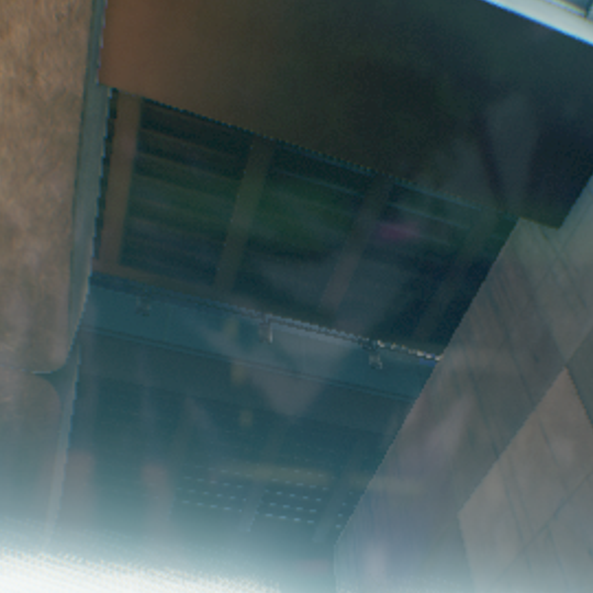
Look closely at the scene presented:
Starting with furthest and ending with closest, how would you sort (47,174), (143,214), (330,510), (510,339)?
(330,510) → (143,214) → (510,339) → (47,174)

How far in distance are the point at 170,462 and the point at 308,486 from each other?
10.1 feet

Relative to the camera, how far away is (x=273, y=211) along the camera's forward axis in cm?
1117

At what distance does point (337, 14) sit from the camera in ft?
26.3

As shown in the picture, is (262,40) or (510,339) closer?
(262,40)

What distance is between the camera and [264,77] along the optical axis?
8377mm

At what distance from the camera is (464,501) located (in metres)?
9.83

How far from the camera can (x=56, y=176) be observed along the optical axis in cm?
809

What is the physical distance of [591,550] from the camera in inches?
269

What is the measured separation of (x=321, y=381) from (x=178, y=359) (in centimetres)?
291

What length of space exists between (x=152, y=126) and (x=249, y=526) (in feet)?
28.1

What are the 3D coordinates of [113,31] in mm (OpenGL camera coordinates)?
(-1857, 2634, -8129)

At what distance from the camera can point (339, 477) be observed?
1458cm

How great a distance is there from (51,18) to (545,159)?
5.62 metres

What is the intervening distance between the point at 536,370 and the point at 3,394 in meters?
7.83

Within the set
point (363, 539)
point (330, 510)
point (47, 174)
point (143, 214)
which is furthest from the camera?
point (330, 510)

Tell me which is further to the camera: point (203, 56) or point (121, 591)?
point (121, 591)

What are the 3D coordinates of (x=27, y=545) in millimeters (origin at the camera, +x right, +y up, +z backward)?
(-4593, -4347, -11868)

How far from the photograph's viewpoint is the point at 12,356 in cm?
1057

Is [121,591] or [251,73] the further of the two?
[121,591]

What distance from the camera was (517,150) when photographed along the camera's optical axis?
8.83m

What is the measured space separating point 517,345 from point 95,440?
337 inches

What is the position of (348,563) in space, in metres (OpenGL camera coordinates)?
(1.10, -5.65, -13.98)
